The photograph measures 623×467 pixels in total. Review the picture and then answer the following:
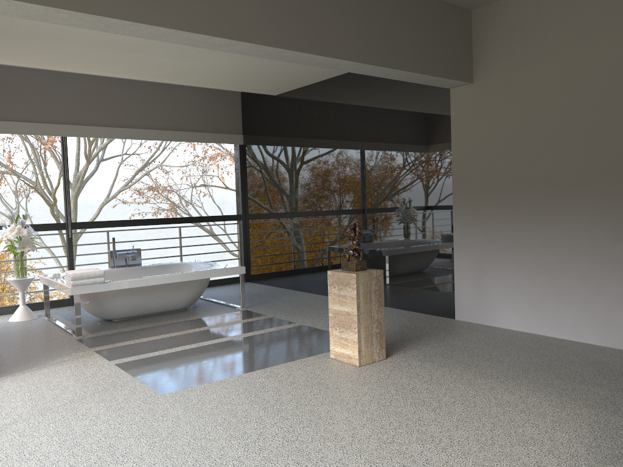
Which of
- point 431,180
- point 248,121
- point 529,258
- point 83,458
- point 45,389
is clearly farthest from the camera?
point 248,121

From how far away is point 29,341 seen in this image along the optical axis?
516 centimetres

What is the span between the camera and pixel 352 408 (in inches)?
126

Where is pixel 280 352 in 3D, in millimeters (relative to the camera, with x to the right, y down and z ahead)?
(-255, 1031, 4474)

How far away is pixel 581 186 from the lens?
4.39m

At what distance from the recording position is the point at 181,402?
3.41m

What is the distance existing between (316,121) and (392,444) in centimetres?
498

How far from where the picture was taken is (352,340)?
4030 millimetres

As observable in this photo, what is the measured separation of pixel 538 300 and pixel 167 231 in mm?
6496

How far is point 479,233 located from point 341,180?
2.06 metres

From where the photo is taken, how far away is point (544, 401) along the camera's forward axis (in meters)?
3.21

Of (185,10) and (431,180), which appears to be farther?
(431,180)

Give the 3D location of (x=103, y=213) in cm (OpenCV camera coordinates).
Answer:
(-333, -23, 864)

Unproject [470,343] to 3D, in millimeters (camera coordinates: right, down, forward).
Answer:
(1342, 972, 4552)

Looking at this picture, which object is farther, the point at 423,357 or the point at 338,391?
the point at 423,357

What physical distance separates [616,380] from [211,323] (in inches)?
147

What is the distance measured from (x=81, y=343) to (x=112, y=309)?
2.61 feet

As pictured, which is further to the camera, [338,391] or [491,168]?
[491,168]

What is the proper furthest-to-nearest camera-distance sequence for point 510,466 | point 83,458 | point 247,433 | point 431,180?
point 431,180
point 247,433
point 83,458
point 510,466

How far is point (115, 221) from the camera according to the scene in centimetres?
733

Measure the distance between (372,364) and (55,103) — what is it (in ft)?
17.3

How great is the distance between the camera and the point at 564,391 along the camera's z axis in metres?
3.36

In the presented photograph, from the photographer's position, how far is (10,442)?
2901 mm
